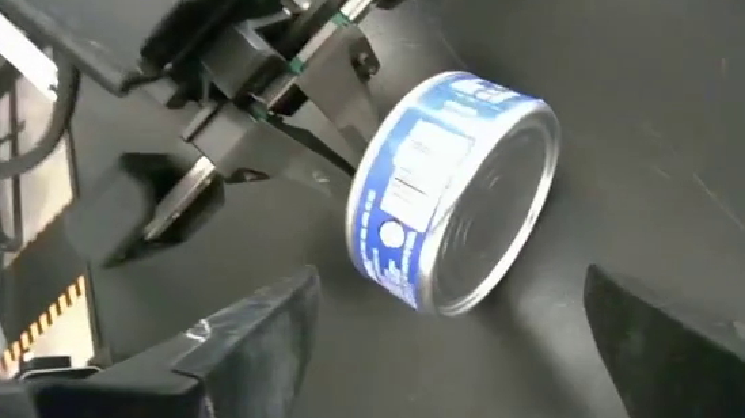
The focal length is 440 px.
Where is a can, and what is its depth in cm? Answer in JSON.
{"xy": [453, 177], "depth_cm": 12.4}
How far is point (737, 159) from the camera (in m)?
0.17
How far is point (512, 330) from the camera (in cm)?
18.6
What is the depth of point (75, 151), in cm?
39.3
